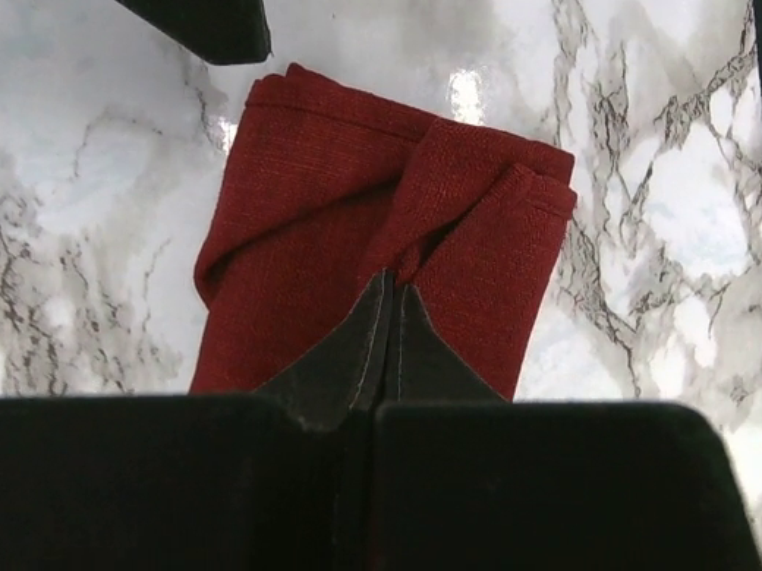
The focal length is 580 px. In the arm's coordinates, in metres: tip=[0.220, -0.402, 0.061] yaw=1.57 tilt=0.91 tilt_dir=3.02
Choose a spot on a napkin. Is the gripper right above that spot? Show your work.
Napkin: at (390, 198)
Where the gripper would land: (385, 287)
Error right in the image ≈ 0.001 m
Error up in the image ≈ 0.028 m
Image right, in the arm's axes = (cos(yaw), sin(yaw)) = (cos(1.57), sin(1.57)) = (0.001, 1.000)
Image up, in the arm's axes = (-sin(yaw), cos(yaw)) = (-1.000, 0.001)
Move = error right × image right + error up × image up = 0.001 × (0.001, 1.000) + 0.028 × (-1.000, 0.001) = (-0.028, 0.001) m
Goal = tip + move = (0.220, -0.402) + (-0.028, 0.001) = (0.192, -0.401) m
Length of the move = √((-0.028)² + 0.001²) = 0.028 m
Lined up (within 0.02 m)? 0.028 ≥ 0.02, so no
